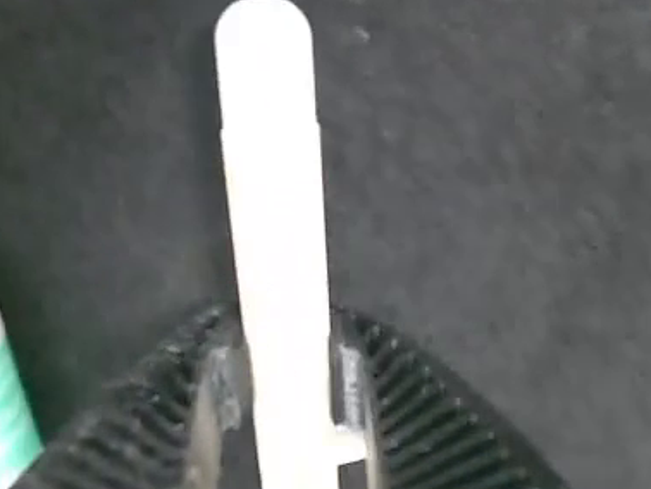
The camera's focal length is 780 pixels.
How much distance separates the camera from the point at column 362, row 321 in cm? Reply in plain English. Somewhere near 12.6 cm.
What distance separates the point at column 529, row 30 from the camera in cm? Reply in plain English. 11.2 cm from the camera.
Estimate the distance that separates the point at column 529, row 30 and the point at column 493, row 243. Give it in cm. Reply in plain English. Looks like 3.5 cm.
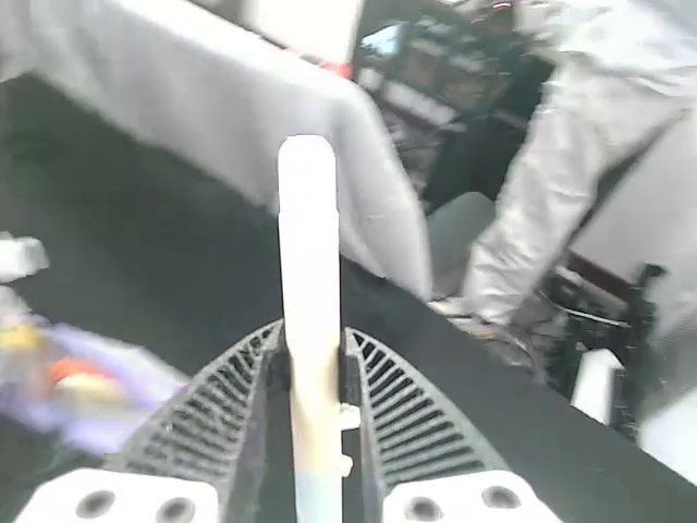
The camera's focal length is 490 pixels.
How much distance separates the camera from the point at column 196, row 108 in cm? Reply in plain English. Somewhere near 52.1 cm.
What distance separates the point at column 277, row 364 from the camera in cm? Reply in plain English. 11.8 cm from the camera.
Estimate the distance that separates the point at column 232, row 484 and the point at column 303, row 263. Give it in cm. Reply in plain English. Looks like 5.1 cm.
